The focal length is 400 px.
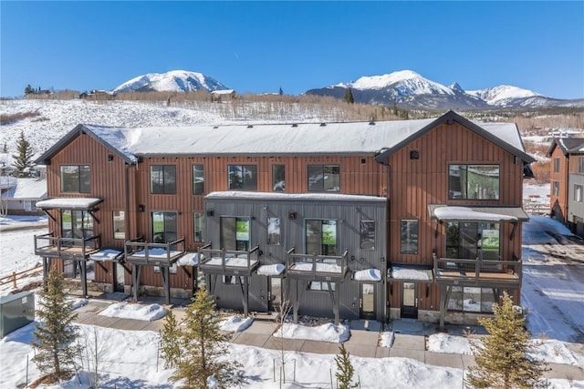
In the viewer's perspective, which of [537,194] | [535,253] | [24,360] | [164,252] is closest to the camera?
[24,360]

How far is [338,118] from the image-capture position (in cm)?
7381

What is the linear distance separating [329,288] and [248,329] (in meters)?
3.83

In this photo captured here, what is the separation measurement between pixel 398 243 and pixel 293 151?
6330mm

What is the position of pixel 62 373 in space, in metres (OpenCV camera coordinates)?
(-7.42, 5.79, 13.02)

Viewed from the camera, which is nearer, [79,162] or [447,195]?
[447,195]

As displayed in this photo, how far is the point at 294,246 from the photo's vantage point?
60.0ft

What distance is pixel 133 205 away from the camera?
21156 mm

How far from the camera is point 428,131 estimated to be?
675 inches

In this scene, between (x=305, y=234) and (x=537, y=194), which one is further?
(x=537, y=194)

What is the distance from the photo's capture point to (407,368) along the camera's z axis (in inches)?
519

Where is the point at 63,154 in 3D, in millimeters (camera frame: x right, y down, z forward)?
(-12534, -2202, 22062)

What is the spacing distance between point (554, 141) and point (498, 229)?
27.3 metres

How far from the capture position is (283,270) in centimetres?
1772

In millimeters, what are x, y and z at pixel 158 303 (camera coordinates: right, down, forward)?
(-6650, 5447, 20016)

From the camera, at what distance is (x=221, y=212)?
1908cm

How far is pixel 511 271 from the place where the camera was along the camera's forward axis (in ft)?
53.8

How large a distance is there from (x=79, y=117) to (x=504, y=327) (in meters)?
84.0

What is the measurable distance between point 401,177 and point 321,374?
8.94 m

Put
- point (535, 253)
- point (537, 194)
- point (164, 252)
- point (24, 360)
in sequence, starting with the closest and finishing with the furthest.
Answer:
1. point (24, 360)
2. point (164, 252)
3. point (535, 253)
4. point (537, 194)

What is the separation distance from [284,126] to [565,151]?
87.7 ft

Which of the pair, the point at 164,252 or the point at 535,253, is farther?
the point at 535,253

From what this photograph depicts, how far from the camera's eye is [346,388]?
8.79m
